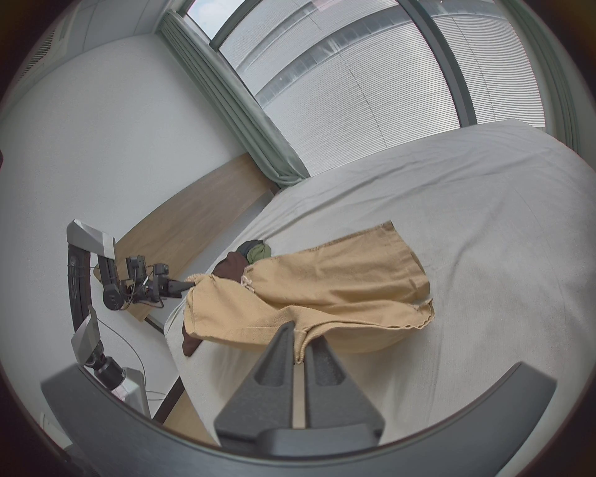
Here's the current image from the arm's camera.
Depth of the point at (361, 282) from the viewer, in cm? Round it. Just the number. 29
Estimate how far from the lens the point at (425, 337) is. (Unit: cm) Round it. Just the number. 17
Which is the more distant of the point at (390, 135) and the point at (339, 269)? point at (390, 135)
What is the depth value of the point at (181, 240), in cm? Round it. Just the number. 85
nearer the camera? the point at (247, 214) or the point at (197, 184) point at (197, 184)
